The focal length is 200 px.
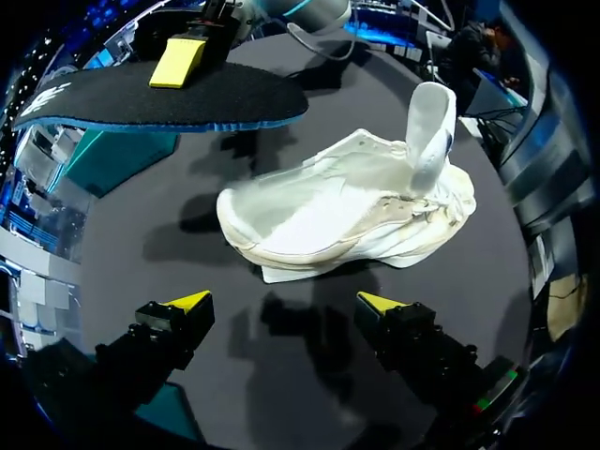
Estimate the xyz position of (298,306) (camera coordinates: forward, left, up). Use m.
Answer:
(0.203, -0.005, -0.089)

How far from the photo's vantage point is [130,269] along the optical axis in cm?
24.7

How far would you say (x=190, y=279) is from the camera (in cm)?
22.9

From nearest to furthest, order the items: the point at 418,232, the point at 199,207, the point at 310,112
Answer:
the point at 418,232 < the point at 199,207 < the point at 310,112

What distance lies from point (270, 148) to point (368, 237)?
21.6cm

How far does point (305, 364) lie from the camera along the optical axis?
7.01 inches

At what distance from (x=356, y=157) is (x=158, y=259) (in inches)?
11.54

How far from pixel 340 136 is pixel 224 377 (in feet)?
1.219

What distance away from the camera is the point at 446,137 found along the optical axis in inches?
2.73

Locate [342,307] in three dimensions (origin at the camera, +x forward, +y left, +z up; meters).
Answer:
(0.196, -0.052, -0.089)

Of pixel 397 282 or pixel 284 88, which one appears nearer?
pixel 284 88

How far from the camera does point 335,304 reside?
0.199 meters

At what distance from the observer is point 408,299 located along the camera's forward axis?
186mm

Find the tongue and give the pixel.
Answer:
(430,131)

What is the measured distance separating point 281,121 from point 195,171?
0.852 ft

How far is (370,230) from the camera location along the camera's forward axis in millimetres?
128

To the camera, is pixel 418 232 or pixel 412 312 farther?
pixel 418 232

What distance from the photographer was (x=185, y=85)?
0.078 metres
